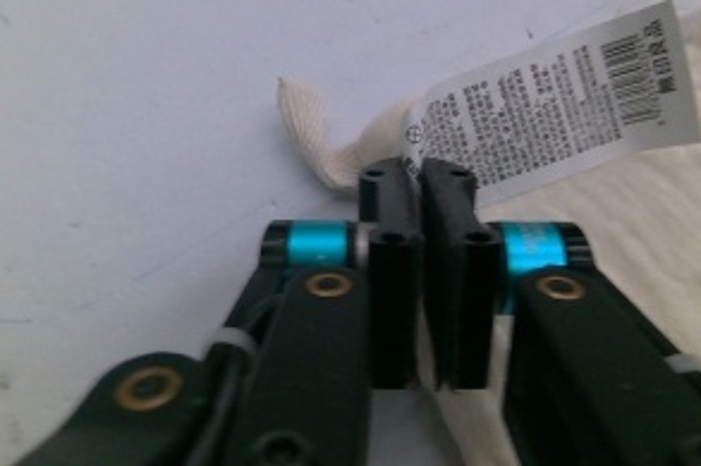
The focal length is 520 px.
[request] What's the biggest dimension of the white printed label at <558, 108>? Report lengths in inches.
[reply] Around 2.4 inches long.
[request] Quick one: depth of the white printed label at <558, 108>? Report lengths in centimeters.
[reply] The depth is 10.8 centimeters.
